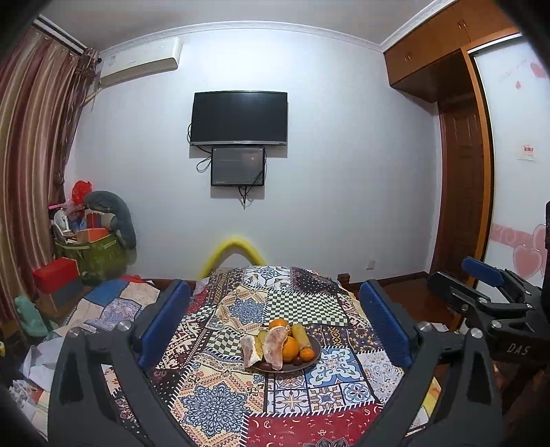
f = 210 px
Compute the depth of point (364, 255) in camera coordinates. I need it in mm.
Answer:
Maybe 1851 millimetres.
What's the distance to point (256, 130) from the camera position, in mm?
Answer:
About 1458 millimetres from the camera.
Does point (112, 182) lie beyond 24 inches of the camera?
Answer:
yes
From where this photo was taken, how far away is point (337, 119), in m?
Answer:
It's about 1.585 metres away.
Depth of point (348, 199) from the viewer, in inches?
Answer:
About 67.6 inches.
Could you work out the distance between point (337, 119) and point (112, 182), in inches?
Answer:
I get 79.8 inches.
